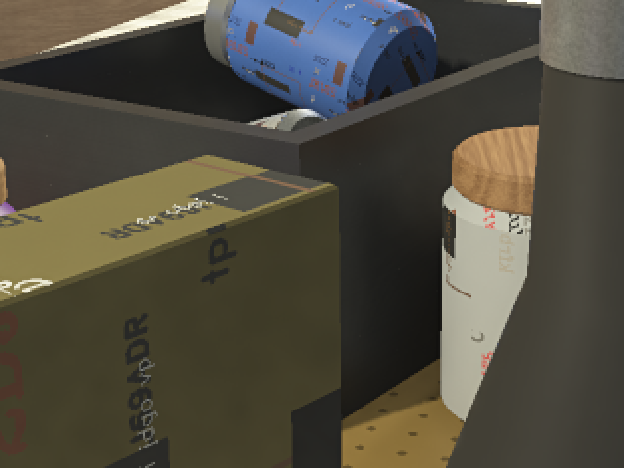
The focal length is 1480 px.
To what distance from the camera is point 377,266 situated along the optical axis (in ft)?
1.948

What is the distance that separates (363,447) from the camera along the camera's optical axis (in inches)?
22.47

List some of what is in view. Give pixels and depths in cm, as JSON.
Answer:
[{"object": "jar", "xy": [315, 36], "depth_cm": 67.3}, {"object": "bottle", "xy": [623, 351], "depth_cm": 22.8}]

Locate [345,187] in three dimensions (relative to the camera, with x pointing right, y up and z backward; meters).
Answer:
(0.013, 0.018, -0.565)

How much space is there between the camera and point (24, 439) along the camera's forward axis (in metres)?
0.253

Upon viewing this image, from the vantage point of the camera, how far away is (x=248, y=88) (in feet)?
2.658

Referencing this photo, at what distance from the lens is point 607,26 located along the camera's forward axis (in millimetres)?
216

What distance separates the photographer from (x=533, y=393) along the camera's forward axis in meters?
0.235

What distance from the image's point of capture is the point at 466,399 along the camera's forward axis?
1.880 feet

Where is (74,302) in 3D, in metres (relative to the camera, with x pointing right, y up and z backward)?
(-0.041, -0.012, -0.255)

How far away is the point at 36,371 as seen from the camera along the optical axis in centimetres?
25.2
